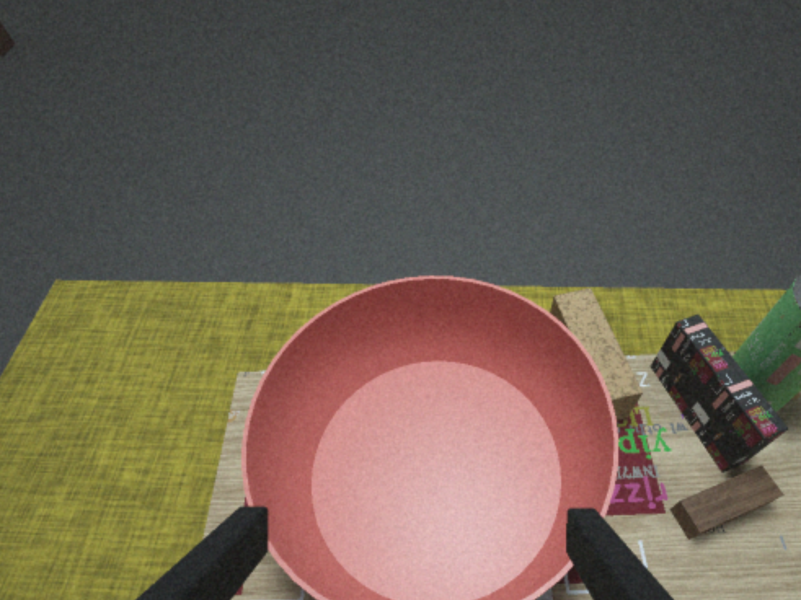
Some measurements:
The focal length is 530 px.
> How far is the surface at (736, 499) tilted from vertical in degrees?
90
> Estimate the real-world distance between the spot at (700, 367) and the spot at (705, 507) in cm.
10.2
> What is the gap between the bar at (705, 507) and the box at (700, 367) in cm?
0.8
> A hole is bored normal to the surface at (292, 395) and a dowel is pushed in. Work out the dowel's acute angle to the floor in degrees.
9
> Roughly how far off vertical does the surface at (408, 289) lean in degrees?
2
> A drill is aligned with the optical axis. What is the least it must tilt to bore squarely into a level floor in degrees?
38
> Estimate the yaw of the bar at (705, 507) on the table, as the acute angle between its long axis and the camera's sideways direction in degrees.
19
